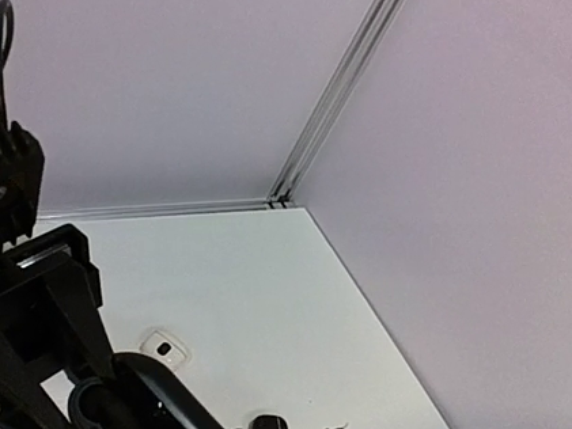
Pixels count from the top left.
1. I'd like the distance from the camera to the spot at column 371, row 371. I need it in mm. Answer in a sentence.
From where the picture was taken, the spot at column 371, row 371 is about 668 mm away.
2. Is the spot at column 443, row 204 less than 400 mm from the camera?
no
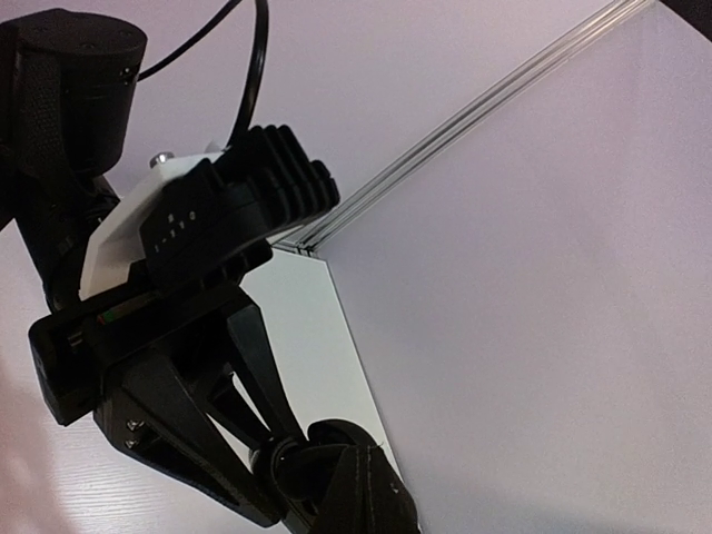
3. I'd like the distance from the camera to the spot at column 347, row 328. I need it in mm. Answer in a sentence.
From where the picture was taken, the spot at column 347, row 328 is about 786 mm away.
4. Is the spot at column 229, row 305 less than 300 mm from the camera?
yes
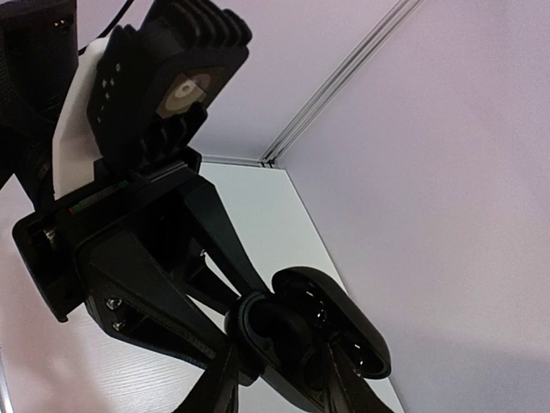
5. I'd like the distance from the camera to the spot at column 113, row 390. I need it in mm. Answer in a sentence.
From where the picture was taken, the spot at column 113, row 390 is about 293 mm away.
6. Is the spot at column 452, row 162 less than 1000 mm from the camera?
yes
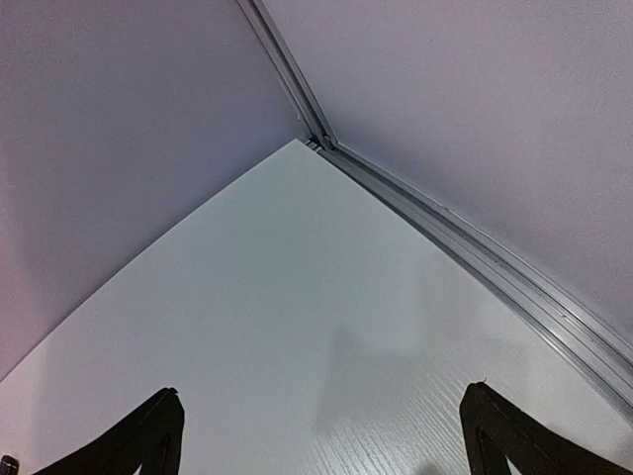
7. I'd like the distance from the camera to the spot at column 308, row 321. I need it in mm. Answer in a sentence.
From where the picture was taken, the spot at column 308, row 321 is about 294 mm away.
8. Is the spot at column 209, row 343 less than 500 mm from the camera?
yes
